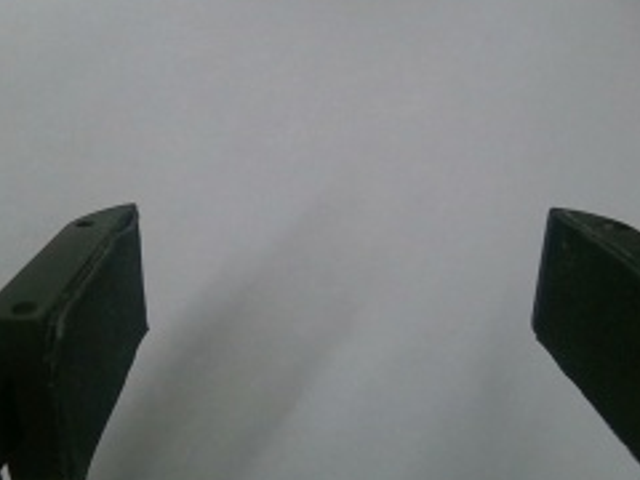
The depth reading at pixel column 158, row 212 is 6 inches.
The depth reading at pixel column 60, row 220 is 5 inches.
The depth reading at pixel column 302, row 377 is 6 inches.
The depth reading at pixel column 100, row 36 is 6 inches.
